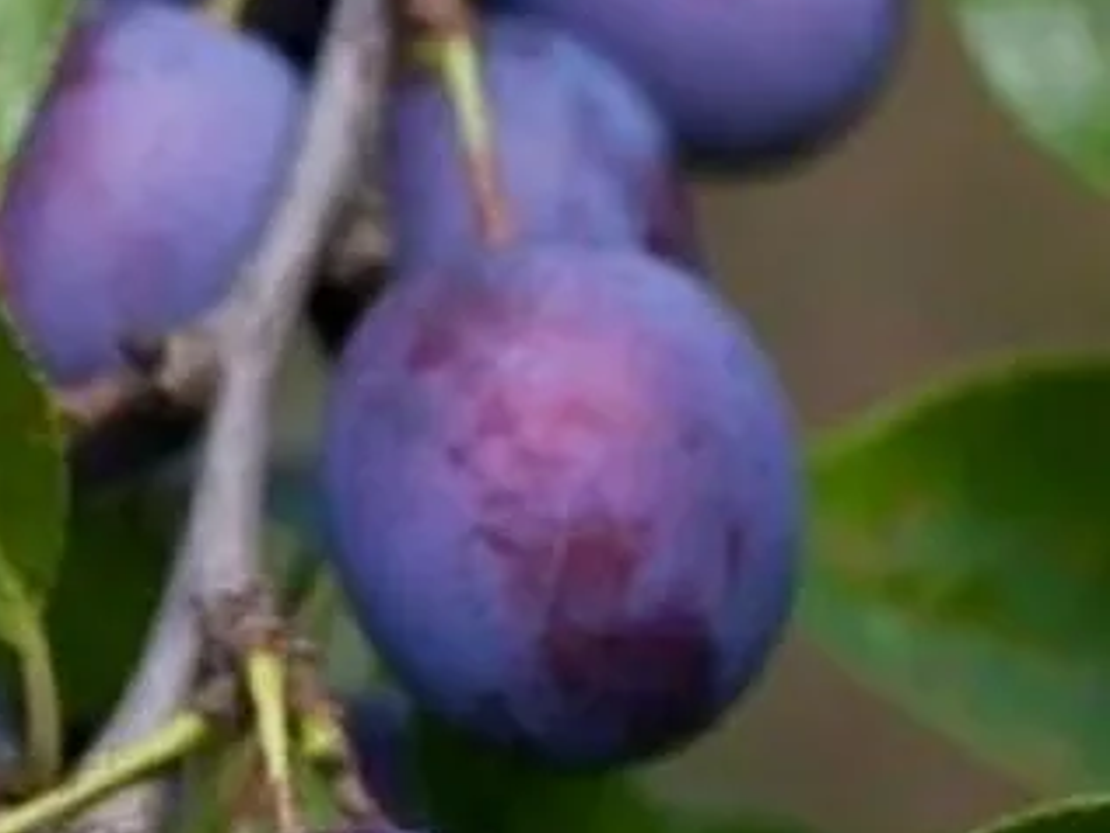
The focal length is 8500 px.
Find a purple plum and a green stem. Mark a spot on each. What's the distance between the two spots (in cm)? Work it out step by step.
Purple plum: at (565, 498), depth ≈ 59.1 cm
Green stem: at (82, 792), depth ≈ 55.4 cm
Gap in the image plane ≈ 3.8 cm
Depth gap = 59.1 - 55.4 = 3.7 cm
Distance = sqrt(gap in the image plane^2 + depth gap^2) = sqrt(3.8^2 + 3.7^2) = 5.3 cm
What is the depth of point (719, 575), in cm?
59.7
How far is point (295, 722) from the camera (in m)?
0.561
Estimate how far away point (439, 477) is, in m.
0.595
